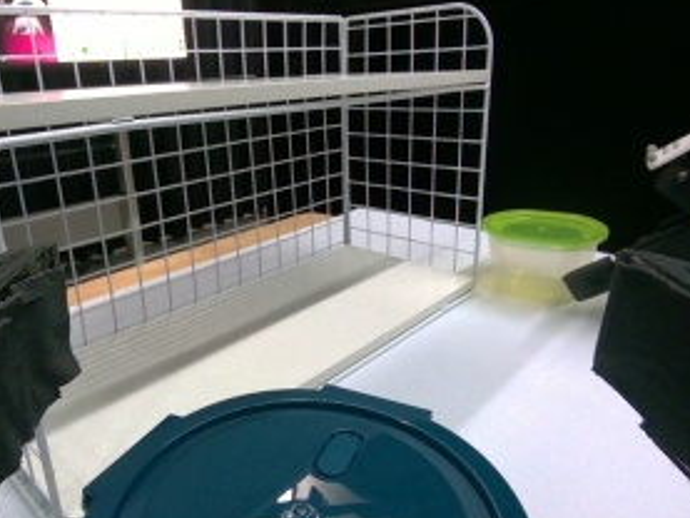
As far as I can tell, the teal lid at 302,476 is twenty centimetres from the camera.
The camera sees point 673,197 at a depth of forty-one centimetres.
In terms of distance to the camera, between point 267,364 and point 282,280 the larger belongs to point 282,280.
Of point 285,387 and point 623,6, the more remote from the camera is point 623,6.
With point 118,479 set to zero depth, point 105,329 sits at twenty-two centimetres.
